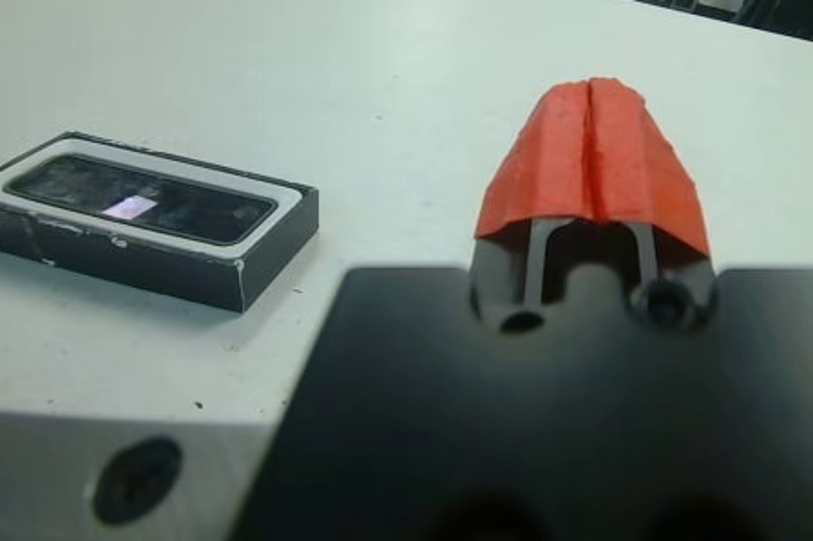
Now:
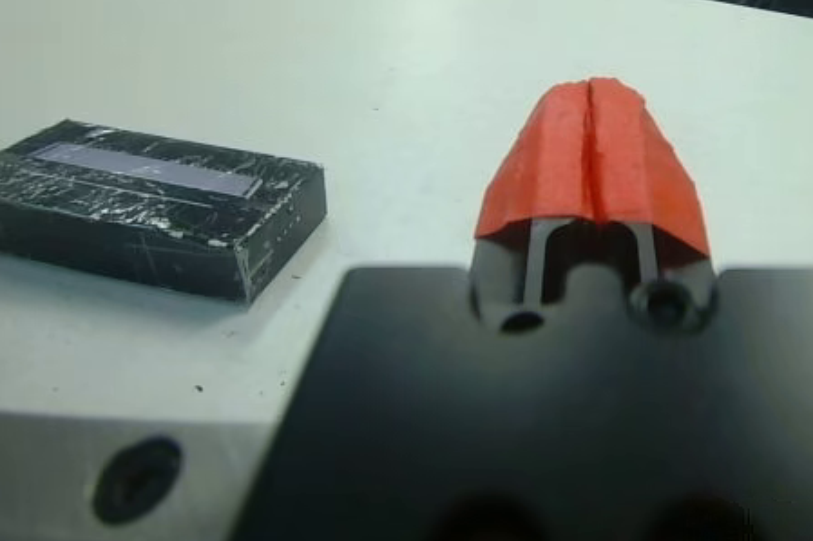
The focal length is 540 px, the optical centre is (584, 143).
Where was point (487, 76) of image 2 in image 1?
[487, 88]
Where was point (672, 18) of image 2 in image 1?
[671, 36]
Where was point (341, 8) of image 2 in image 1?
[342, 12]
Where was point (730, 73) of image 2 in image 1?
[727, 93]
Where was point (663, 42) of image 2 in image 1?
[661, 60]
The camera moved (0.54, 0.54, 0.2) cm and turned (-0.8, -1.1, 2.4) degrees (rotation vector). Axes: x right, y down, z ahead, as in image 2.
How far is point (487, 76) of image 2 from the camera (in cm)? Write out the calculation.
In image 1: (487, 88)
Lens distortion: small
With the camera's turn undone = (487, 88) rotated by (0.8, 1.1, -2.4) degrees = (495, 84)
Disparity in x = 495 - 487 = 8 px, too small to triangulate
Estimated depth ~ 37.2 cm
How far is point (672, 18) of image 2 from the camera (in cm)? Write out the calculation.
In image 1: (671, 36)
Lens distortion: small
With the camera's turn undone = (671, 36) rotated by (0.8, 1.1, -2.4) degrees = (677, 24)
Disparity in y = 24 - 18 = 6 px, too small to triangulate
Estimated depth ~ 55.1 cm
